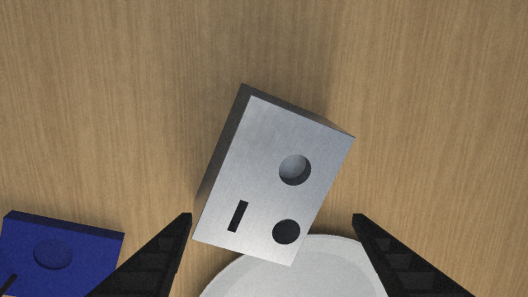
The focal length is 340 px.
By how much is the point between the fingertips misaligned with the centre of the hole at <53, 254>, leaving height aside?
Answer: 17.3 centimetres
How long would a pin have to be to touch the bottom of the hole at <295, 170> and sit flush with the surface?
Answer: 1.3 centimetres
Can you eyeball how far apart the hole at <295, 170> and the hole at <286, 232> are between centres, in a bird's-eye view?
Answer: 4.6 centimetres
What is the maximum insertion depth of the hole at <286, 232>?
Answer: 3.0 centimetres
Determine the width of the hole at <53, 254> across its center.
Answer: 2.9 centimetres
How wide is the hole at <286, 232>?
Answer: 2.0 centimetres
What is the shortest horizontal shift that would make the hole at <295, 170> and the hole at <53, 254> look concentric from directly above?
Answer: 19.6 centimetres
